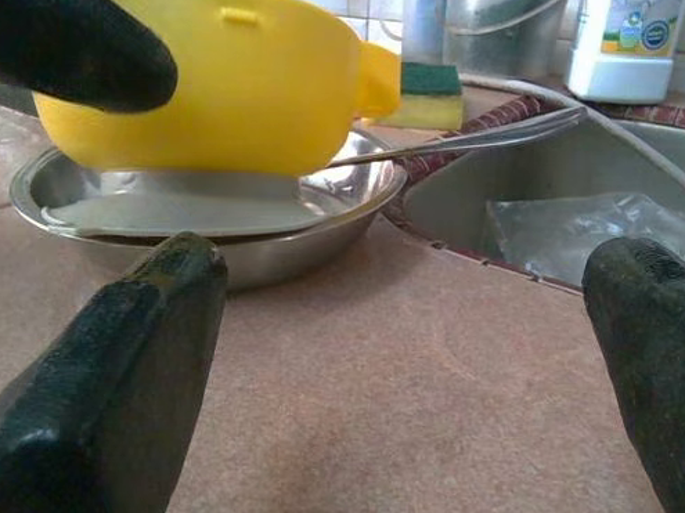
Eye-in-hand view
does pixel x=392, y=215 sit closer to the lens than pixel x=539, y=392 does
No.
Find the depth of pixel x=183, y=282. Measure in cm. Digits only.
8.0
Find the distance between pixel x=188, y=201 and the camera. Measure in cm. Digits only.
16.0
